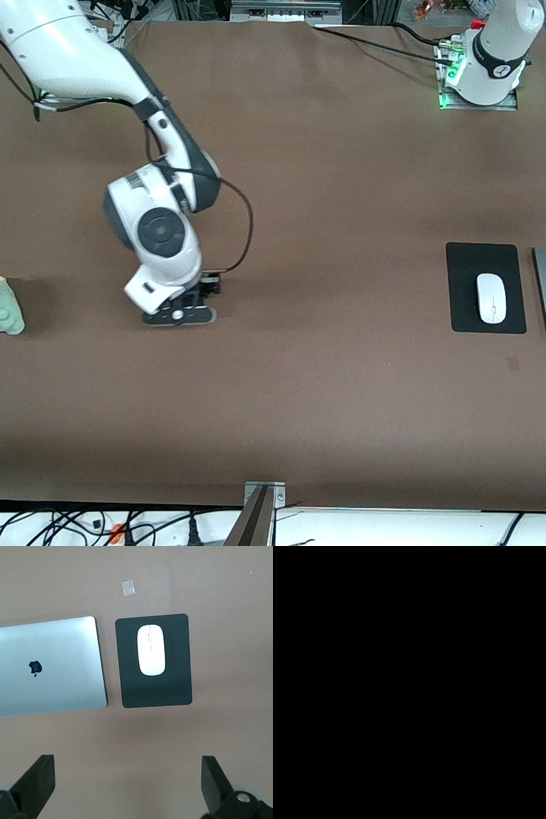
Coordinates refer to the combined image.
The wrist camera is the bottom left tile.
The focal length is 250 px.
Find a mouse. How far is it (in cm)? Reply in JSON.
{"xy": [151, 650], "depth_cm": 56.5}
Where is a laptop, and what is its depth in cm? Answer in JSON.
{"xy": [36, 666], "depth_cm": 57.5}
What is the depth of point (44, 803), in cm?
13.4
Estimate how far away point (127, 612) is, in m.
0.557
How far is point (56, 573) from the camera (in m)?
0.551
